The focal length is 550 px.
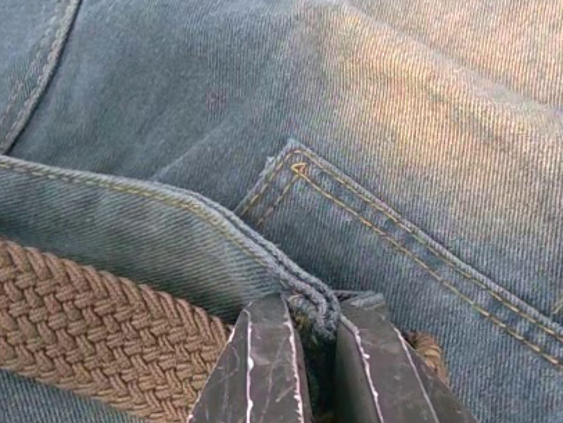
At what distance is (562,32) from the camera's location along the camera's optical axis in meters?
0.157

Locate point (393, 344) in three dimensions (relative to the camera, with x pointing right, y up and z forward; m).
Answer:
(0.016, -0.019, 0.077)

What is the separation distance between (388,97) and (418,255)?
0.047 meters

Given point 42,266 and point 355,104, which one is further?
point 355,104

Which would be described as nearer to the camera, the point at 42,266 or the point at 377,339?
the point at 377,339

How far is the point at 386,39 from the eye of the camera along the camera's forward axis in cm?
15.9

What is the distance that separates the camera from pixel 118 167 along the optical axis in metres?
0.149

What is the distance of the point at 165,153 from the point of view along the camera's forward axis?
0.149 m

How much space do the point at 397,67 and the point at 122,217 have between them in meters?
0.086

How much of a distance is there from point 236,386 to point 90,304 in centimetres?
5.3

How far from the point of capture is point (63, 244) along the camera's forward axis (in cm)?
12.5

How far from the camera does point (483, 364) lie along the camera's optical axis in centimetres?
11.5

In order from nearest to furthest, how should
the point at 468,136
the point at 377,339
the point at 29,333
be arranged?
the point at 377,339 < the point at 29,333 < the point at 468,136

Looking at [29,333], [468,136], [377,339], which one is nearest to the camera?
[377,339]

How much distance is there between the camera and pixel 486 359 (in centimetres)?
11.5

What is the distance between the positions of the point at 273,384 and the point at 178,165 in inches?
3.58

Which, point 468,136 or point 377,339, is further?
point 468,136

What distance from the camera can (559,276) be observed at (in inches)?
4.85

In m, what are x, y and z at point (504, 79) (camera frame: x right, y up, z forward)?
(0.061, 0.036, 0.152)

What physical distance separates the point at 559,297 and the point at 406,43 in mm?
81

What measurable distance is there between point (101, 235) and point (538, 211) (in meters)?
0.103

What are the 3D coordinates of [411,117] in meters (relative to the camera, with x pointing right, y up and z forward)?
(0.035, 0.025, 0.147)

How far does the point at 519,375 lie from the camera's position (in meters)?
0.113
